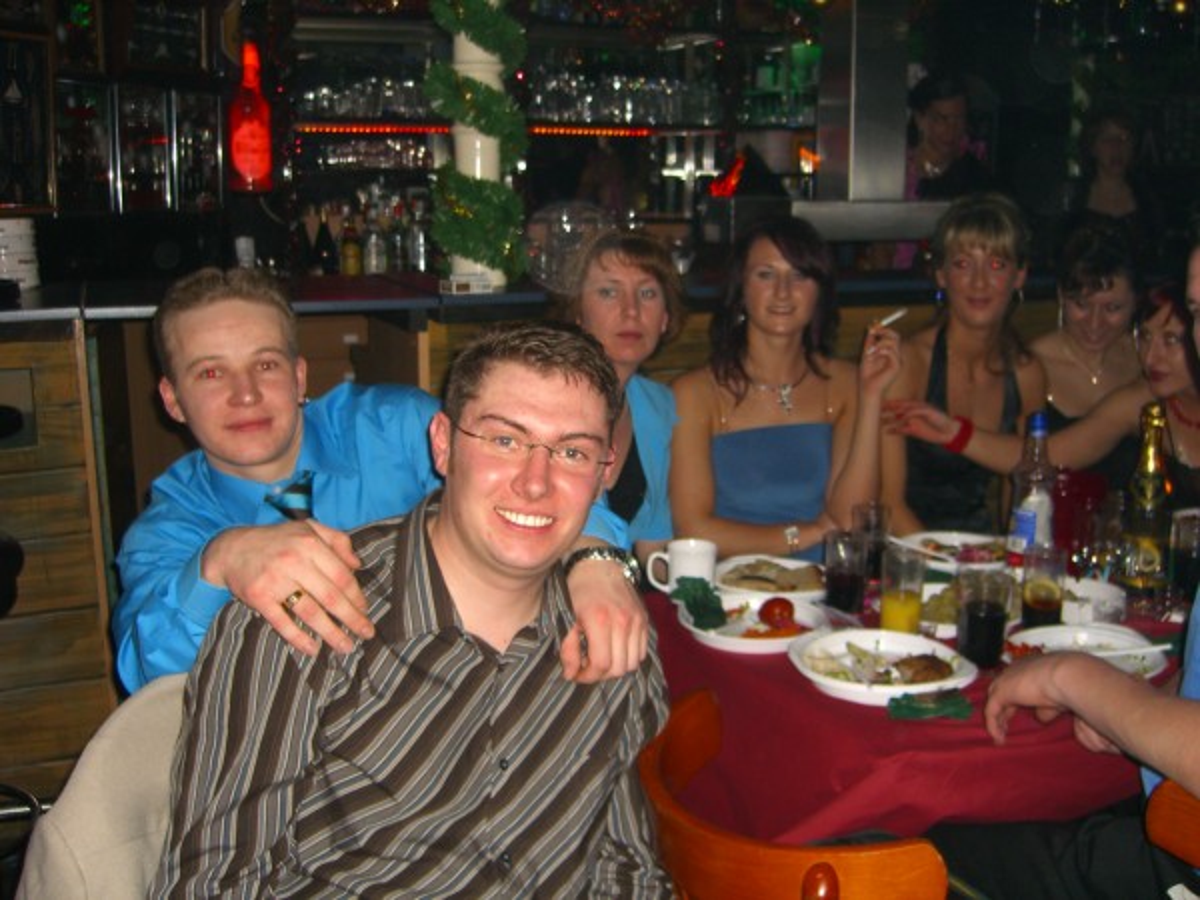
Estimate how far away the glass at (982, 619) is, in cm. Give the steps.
Edges: (986, 567), (985, 670)
Actual span ~ 14.8 cm
Span in the image = sqrt((986 - 985)**2 + (670 - 567)**2) = 103 px
Focal length ~ 1320 px
Depth = focal length * actual span / span in the image = 1320 * 14.8 / 103 = 189.7 cm
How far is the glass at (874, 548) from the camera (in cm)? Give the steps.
Edges: (867, 503), (872, 583)
Actual span ~ 14.4 cm
Span in the image = sqrt((872 - 867)**2 + (583 - 503)**2) = 80 px
Depth = focal length * actual span / span in the image = 1320 * 14.4 / 80 = 237.6 cm
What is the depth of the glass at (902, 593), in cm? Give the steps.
Edges: (904, 546), (898, 631)
Actual span ~ 13.8 cm
Span in the image = sqrt((904 - 898)**2 + (631 - 546)**2) = 85 px
Depth = focal length * actual span / span in the image = 1320 * 13.8 / 85 = 214.3 cm
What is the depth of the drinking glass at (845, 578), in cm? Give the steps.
Edges: (846, 531), (846, 613)
Actual span ~ 13.9 cm
Span in the image = 613 - 531 = 82 px
Depth = focal length * actual span / span in the image = 1320 * 13.9 / 82 = 223.8 cm
